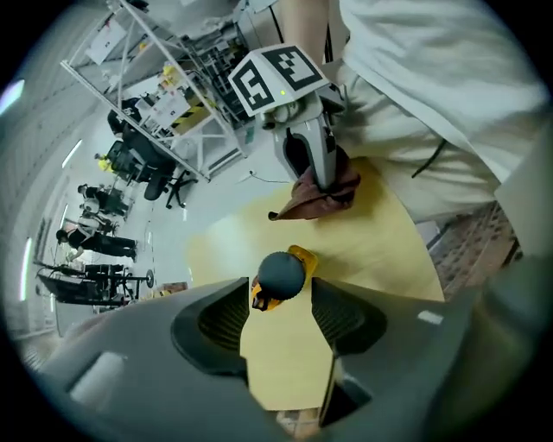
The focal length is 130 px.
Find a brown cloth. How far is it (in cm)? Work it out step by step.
Location: (308, 203)
Opposite edges: (300, 177), (328, 214)
Span in the image = √((328 − 300)² + (214 − 177)²) = 46 px
True span ≈ 6.5 cm
Distance from the camera = focal length × true span / span in the image = 130 × 6.5 / 46 = 18.4 cm
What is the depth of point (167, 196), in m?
1.793
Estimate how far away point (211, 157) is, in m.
1.463
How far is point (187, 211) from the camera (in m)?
1.512
